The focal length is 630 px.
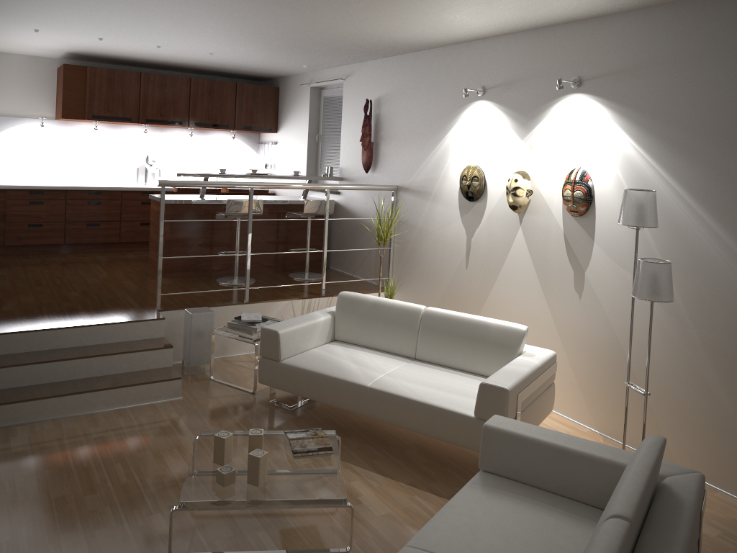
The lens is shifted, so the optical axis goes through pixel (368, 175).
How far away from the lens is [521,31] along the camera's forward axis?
489cm

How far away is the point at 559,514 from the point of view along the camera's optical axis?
2.48m

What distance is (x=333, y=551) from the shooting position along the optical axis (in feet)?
9.20

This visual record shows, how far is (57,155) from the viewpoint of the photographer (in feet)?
25.8

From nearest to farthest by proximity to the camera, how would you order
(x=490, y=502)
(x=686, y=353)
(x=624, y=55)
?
(x=490, y=502)
(x=686, y=353)
(x=624, y=55)

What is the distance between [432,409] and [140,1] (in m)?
3.40

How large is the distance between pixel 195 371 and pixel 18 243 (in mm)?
3446

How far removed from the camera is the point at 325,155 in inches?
309

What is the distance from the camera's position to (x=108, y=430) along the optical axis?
390cm

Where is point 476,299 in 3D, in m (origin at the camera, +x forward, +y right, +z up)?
(5.26, 0.90, -1.03)

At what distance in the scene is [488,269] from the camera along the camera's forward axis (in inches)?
203

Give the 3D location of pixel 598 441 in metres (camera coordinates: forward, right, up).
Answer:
(4.08, 1.49, -1.72)

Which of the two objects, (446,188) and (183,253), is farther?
(183,253)

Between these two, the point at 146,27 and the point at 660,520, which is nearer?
the point at 660,520

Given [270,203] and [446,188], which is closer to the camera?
[446,188]

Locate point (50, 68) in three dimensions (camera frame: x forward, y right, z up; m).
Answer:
(7.80, -3.94, 1.33)

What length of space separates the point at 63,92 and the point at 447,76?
180 inches

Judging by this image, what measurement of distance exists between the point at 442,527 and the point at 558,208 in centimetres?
268

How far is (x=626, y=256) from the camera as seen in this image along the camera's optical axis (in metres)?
4.07

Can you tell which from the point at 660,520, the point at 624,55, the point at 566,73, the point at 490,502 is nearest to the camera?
the point at 660,520

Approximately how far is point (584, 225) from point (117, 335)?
11.4 feet

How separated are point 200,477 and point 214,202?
3925 millimetres

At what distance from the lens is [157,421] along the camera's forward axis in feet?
13.3
